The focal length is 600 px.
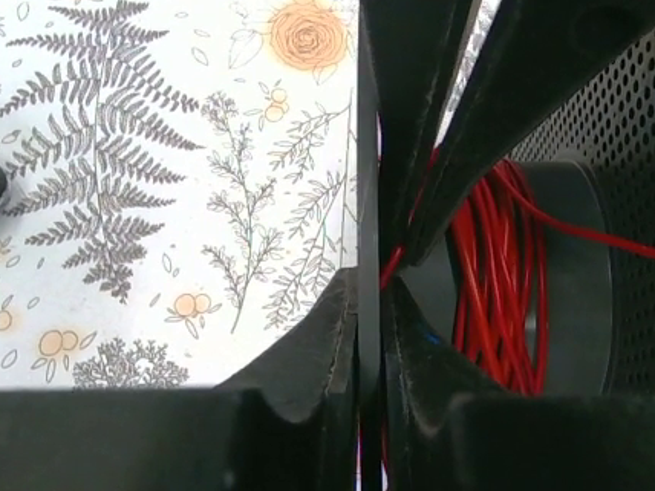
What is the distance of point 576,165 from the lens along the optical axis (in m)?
0.173

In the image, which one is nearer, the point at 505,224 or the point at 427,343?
the point at 427,343

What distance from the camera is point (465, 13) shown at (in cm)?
8.1

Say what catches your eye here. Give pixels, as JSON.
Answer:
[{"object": "thin red wire", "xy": [498, 286]}]

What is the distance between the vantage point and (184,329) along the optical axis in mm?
285

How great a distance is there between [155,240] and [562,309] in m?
0.200

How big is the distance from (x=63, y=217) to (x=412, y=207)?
0.720ft

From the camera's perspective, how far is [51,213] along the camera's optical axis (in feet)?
0.960

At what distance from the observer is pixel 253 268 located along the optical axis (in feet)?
0.961

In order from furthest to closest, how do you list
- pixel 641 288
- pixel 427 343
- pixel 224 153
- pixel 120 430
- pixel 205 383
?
1. pixel 224 153
2. pixel 205 383
3. pixel 641 288
4. pixel 427 343
5. pixel 120 430

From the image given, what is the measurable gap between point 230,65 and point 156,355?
5.90 inches

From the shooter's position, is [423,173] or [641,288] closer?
[423,173]

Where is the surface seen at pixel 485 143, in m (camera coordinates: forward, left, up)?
(0.099, -0.027, 0.017)

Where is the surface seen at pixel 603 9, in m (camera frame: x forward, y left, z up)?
(0.069, -0.034, 0.029)

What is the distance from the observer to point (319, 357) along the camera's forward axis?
9.2 centimetres

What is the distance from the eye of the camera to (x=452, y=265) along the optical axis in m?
0.154

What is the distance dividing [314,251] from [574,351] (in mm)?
161

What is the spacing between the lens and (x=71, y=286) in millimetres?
286
